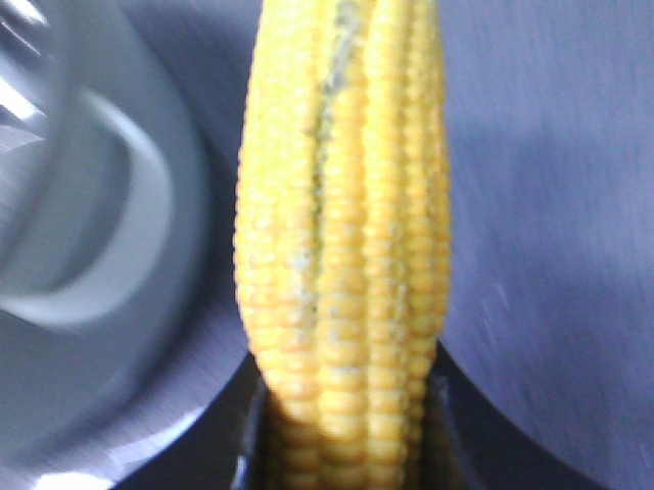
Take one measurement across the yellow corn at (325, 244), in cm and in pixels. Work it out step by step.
True size ≈ 3.6 cm
Edges: (235, 244), (449, 244)
Apparent size = 449 − 235 = 214 px
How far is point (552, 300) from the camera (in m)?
0.26
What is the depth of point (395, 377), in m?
0.07
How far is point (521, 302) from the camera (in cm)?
26.2
